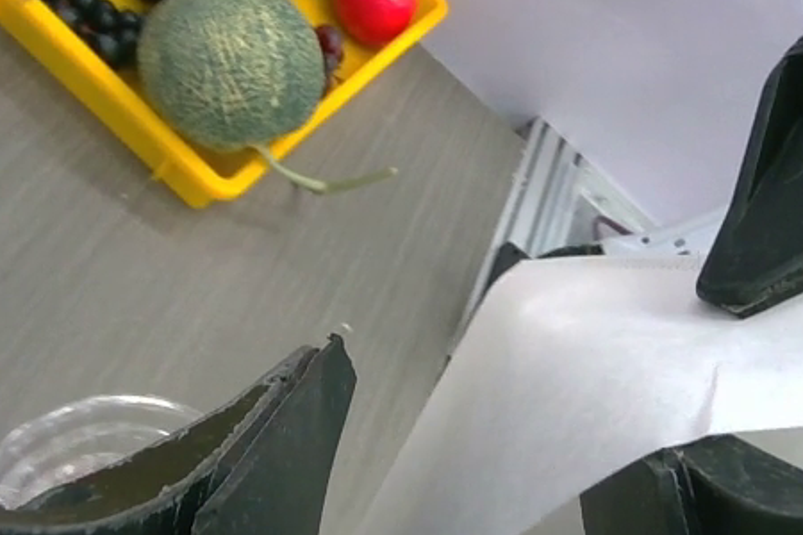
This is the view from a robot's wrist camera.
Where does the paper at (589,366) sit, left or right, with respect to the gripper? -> Right, I think.
